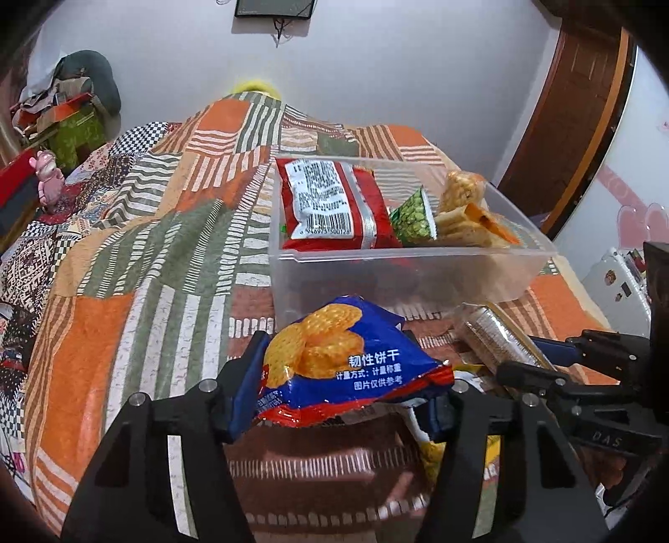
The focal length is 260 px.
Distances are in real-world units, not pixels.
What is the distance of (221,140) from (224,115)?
121mm

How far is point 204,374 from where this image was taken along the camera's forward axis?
0.516 ft

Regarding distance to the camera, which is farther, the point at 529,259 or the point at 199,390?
the point at 529,259

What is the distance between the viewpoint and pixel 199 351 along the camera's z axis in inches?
6.62

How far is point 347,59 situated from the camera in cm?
111.4

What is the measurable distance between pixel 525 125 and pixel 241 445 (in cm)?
258.1

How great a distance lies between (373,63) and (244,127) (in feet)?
3.803

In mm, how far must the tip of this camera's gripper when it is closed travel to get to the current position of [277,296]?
49

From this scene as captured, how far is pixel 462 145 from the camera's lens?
5.605 feet

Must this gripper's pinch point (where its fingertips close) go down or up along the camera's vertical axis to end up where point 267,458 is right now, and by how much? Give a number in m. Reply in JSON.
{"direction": "down", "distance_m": 0.079}

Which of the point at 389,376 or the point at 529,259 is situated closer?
the point at 389,376

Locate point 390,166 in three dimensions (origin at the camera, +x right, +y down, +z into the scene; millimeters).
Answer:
(61, -114, 263)

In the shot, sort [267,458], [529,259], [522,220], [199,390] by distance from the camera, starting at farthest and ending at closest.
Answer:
[522,220]
[529,259]
[267,458]
[199,390]

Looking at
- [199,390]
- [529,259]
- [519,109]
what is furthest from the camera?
[519,109]

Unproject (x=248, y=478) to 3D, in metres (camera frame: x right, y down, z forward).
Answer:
(-0.052, 0.125, 0.110)

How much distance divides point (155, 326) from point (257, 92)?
78.6 centimetres

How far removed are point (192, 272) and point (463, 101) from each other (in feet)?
6.628

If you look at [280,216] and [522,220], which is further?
[522,220]

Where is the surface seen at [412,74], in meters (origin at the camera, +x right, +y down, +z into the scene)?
(0.488, -1.246, 1.224)

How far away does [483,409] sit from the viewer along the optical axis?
0.061 m

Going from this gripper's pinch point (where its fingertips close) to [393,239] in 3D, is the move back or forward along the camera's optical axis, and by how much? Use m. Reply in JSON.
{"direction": "forward", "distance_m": 0.045}

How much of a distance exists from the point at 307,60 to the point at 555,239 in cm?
168.9

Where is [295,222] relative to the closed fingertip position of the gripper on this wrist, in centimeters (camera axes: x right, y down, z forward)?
(-2.5, -6.5, 2.9)

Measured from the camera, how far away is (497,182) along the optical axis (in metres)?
1.964

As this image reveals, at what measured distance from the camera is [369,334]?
92 millimetres

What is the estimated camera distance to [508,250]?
0.543 ft

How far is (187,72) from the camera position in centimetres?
92.4
